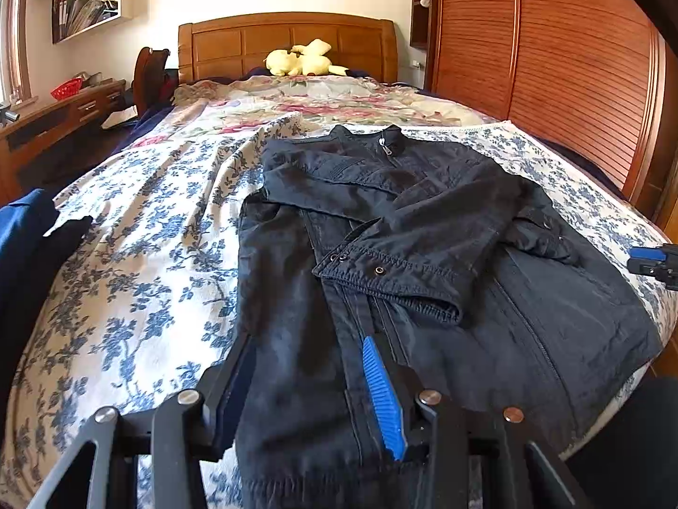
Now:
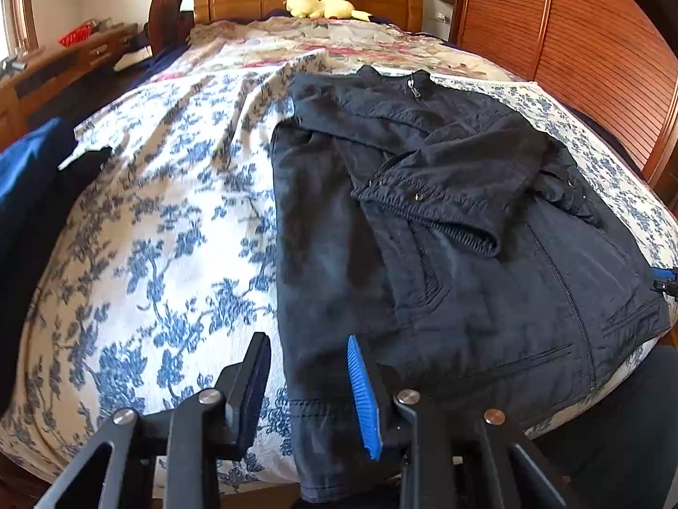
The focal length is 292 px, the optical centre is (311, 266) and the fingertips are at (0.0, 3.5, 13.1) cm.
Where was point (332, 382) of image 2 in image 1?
[278, 467]
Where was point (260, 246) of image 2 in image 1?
[222, 329]
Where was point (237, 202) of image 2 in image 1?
[204, 283]
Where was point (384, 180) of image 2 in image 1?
[345, 255]
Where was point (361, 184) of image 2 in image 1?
[323, 260]
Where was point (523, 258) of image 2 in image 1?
[492, 320]
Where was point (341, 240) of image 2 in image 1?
[298, 324]
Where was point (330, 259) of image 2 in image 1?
[285, 345]
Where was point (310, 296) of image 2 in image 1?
[261, 387]
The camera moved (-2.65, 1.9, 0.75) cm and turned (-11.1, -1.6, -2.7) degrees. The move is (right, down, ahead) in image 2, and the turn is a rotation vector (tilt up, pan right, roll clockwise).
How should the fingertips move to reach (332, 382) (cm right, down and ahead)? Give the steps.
Match in image 1: (278, 467)
Lens distortion: too large to triangulate
Depth by eye ≈ 13.0 cm
Right of the camera ≈ 1.0 cm
Down from the camera ≈ 5.5 cm
Offset = (right, down, depth) - fingertips = (1.0, 5.5, 13.0) - (0.0, 3.5, 13.1) = (1.0, 2.0, -0.1) cm
Between the fingers? no
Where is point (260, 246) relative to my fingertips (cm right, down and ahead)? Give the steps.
Match in image 1: (222, 329)
Lens distortion: too large to triangulate
Depth by eye ≈ 22.1 cm
Right of the camera = (x - centre x) · depth / focal length = (260 - 311) · 22.1 / 292 = -3.9 cm
Down from the camera = (y - centre y) · depth / focal length = (246 - 266) · 22.1 / 292 = -1.5 cm
Offset = (right, down, depth) - fingertips = (-3.9, -1.5, 22.1) - (0.0, 3.5, 13.1) = (-3.9, -5.0, 9.0) cm
Between the fingers? no
